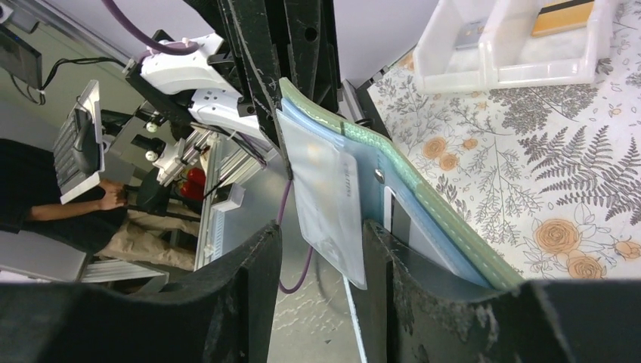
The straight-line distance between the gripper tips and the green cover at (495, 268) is 8.0 centimetres.
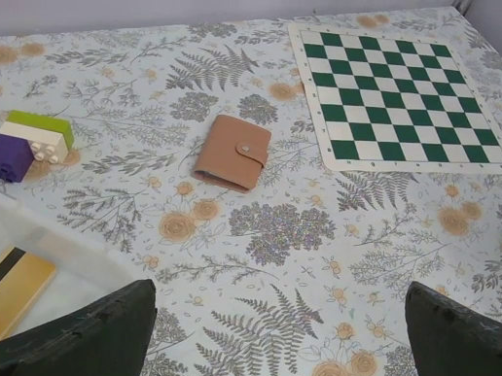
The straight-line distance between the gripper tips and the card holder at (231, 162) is 39.2 centimetres.
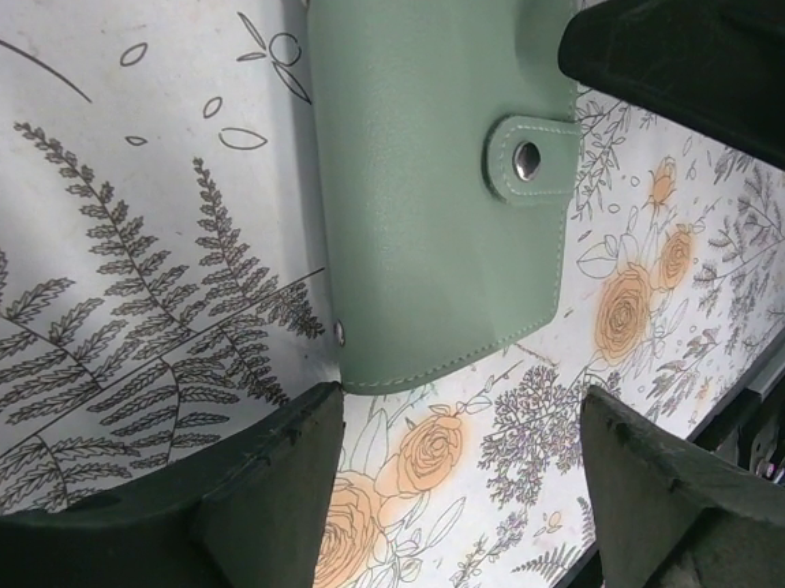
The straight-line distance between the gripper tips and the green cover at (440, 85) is 7.4 centimetres.
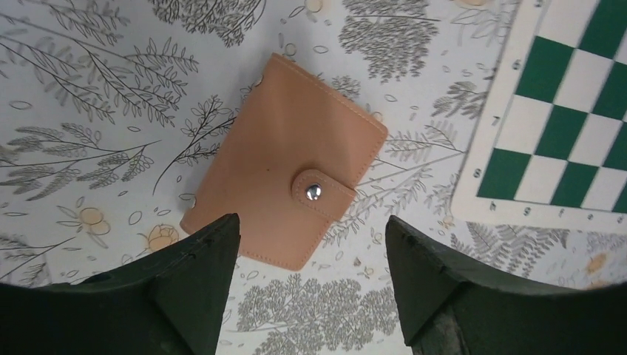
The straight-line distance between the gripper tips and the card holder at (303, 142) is 4.4 centimetres.
